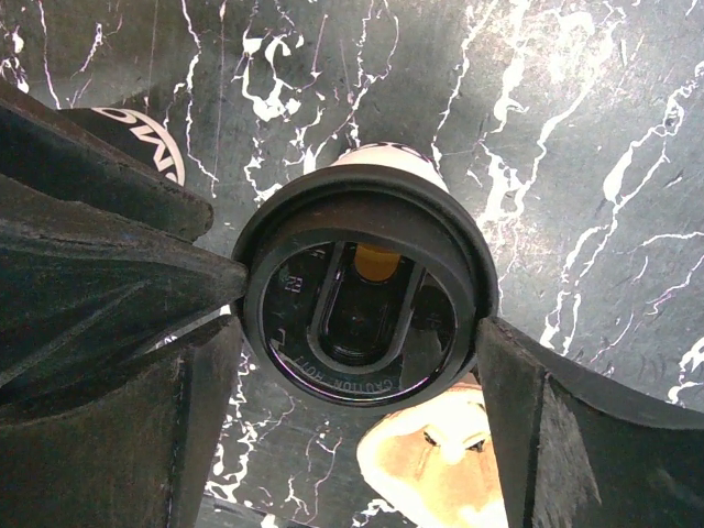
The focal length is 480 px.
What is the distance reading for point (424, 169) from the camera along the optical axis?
0.633ft

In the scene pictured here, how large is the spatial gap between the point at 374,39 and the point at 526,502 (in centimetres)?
20.6

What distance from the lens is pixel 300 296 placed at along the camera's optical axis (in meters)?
0.147

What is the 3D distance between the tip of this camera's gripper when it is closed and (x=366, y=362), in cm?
1.3

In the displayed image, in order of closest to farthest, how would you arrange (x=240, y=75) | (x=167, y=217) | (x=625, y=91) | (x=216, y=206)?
(x=167, y=217) < (x=625, y=91) < (x=240, y=75) < (x=216, y=206)

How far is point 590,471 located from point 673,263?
0.231m

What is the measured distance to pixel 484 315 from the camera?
150mm

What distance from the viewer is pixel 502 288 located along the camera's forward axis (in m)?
0.273

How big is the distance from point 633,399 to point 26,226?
0.104 m

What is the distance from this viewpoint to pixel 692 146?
8.79 inches

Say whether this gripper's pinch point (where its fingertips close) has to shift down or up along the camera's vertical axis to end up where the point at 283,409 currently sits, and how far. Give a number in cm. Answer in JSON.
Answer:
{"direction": "down", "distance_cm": 8.4}

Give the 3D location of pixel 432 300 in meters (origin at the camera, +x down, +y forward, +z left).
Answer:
(0.011, 0.142, -0.024)

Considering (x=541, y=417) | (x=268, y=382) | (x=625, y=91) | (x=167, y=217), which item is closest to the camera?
(x=541, y=417)

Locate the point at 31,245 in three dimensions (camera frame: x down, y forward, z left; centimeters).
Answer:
(-0.3, 8.1, 5.2)

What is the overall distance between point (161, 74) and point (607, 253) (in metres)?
0.256

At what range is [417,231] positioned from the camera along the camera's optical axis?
0.442 feet

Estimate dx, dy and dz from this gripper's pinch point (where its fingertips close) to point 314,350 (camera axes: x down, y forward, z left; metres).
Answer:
(0.008, 0.002, 0.013)

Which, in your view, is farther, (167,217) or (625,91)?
(625,91)

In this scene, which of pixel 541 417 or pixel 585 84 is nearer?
pixel 541 417

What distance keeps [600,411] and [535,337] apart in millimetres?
226

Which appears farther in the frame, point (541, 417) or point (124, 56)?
point (124, 56)

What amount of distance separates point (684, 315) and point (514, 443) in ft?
0.718

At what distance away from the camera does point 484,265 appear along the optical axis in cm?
14.5

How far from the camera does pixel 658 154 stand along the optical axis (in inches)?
8.96

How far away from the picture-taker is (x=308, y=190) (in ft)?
0.475

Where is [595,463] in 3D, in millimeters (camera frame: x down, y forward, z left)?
(30, 68, -36)

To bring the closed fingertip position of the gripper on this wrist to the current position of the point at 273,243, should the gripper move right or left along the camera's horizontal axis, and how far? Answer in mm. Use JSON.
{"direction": "left", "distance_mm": 24}
